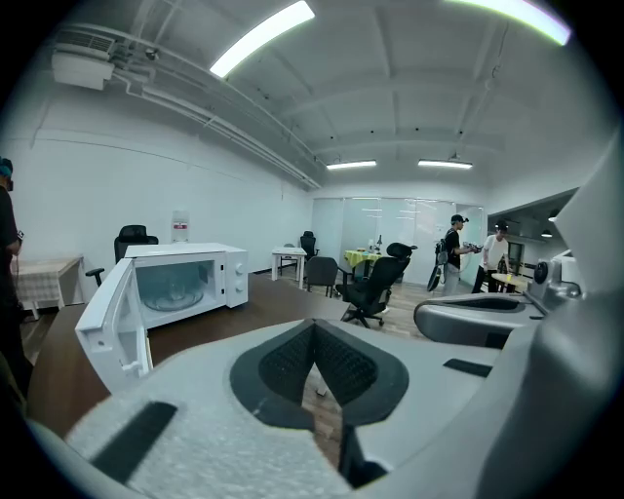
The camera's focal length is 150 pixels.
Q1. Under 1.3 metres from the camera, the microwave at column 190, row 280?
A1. Yep

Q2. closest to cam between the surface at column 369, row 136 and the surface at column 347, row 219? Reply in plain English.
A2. The surface at column 369, row 136 is closer to the camera.

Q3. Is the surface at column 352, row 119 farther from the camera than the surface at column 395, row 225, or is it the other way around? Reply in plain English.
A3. That's the surface at column 395, row 225.

